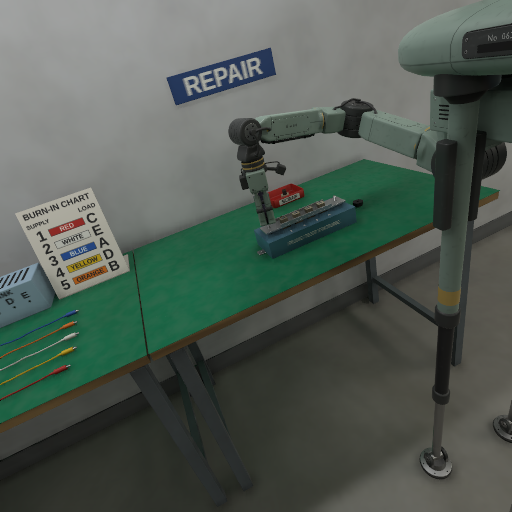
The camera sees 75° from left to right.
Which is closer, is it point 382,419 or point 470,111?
point 470,111

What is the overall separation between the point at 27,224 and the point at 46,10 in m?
0.63

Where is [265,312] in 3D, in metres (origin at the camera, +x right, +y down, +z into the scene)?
(0.049, 0.290, 1.703)

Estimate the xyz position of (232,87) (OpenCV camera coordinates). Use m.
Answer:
(-0.086, -0.617, 1.217)

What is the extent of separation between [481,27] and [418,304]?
129.3 centimetres

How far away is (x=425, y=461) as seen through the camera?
113.3 centimetres

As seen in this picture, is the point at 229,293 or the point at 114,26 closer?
the point at 229,293

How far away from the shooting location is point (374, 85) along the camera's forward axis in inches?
56.17

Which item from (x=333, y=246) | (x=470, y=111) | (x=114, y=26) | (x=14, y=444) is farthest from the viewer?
(x=14, y=444)

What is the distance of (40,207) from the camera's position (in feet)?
3.50

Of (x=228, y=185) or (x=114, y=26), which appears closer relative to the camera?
(x=114, y=26)

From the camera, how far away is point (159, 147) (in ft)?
3.97

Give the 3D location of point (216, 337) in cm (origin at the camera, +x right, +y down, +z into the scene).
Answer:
(-19.6, 40.5, 165.0)

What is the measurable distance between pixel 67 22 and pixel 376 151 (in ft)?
4.21

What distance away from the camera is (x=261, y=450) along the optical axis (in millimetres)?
1326

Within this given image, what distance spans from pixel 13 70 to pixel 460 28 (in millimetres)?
1150

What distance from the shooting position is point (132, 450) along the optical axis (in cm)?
146.7

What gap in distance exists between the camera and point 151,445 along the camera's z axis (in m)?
1.46

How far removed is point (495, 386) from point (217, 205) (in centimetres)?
132.3

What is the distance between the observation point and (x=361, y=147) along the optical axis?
152.5cm

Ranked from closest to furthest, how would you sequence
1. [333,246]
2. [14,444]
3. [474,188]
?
[474,188] < [333,246] < [14,444]

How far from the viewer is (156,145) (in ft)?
3.95

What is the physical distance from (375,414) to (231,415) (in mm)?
616
